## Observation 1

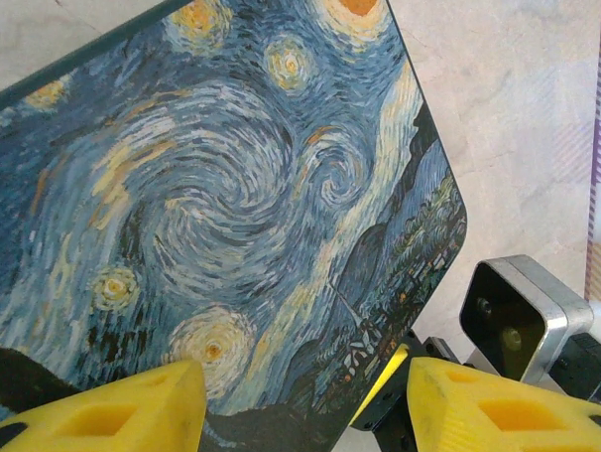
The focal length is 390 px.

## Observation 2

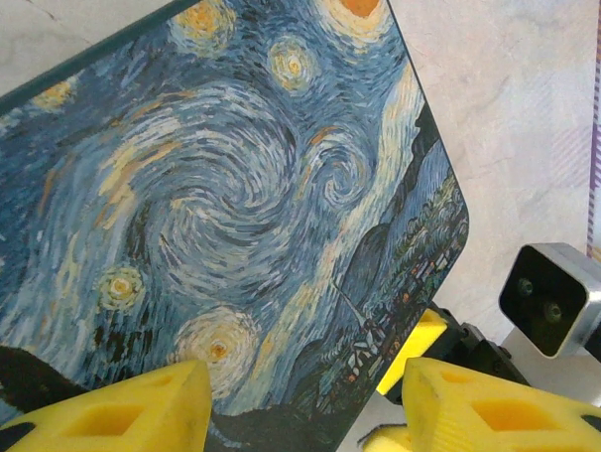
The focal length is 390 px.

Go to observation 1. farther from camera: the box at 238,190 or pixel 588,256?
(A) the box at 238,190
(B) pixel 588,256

(B) pixel 588,256

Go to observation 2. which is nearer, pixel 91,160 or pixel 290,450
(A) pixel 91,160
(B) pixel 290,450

(A) pixel 91,160

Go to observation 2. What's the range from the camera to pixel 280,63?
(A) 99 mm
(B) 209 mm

(A) 99 mm

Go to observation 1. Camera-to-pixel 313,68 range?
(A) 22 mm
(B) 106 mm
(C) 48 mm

(B) 106 mm

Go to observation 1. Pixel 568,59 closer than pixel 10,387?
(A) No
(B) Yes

(A) No

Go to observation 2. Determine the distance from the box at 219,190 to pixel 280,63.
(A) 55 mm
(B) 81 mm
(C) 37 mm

(C) 37 mm

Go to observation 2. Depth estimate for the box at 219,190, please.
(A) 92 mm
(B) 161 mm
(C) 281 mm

(A) 92 mm

